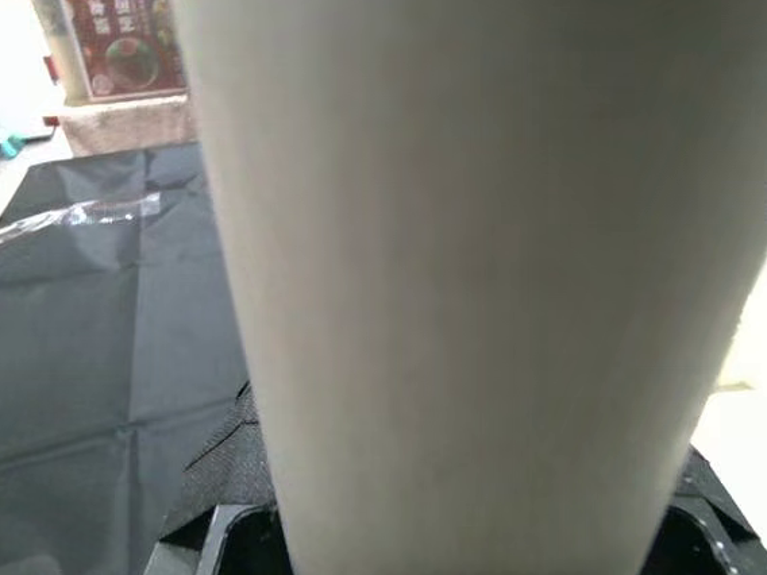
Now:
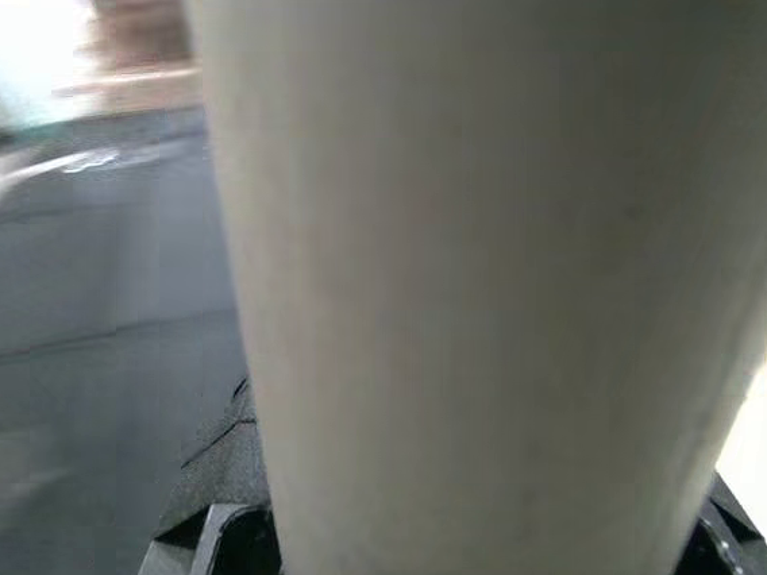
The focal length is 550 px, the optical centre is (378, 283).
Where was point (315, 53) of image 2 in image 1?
out of view
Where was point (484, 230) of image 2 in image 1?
out of view
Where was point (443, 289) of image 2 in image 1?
out of view
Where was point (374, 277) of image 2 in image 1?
out of view
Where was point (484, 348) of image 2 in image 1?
out of view
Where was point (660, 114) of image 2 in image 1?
out of view
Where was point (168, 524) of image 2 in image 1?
on the gripper
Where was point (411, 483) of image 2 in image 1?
out of view
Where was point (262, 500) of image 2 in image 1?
moved
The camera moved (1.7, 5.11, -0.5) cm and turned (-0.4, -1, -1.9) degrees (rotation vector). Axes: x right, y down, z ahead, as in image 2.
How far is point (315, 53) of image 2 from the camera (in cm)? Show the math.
Same point in image 1: out of view, so can't triangulate
Depth by eye ≈ 4.1 cm
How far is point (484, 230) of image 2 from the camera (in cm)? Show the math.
Same point in image 1: out of view, so can't triangulate
Depth by eye ≈ 4.4 cm
